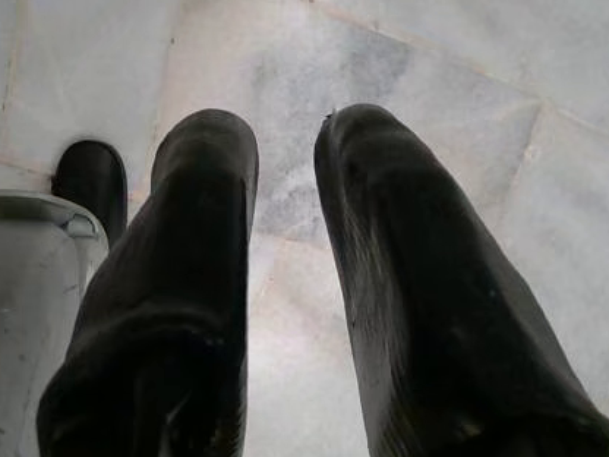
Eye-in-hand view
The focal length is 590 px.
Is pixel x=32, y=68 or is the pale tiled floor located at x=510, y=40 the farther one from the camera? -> The pale tiled floor located at x=510, y=40
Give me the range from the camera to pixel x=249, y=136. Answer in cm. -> 9.3 centimeters
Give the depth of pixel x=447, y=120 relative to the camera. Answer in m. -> 0.691 meters
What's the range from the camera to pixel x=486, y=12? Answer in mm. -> 681 millimeters
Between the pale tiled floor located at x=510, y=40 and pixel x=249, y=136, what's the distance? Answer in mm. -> 681 millimeters
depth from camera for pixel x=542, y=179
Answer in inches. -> 29.1 inches
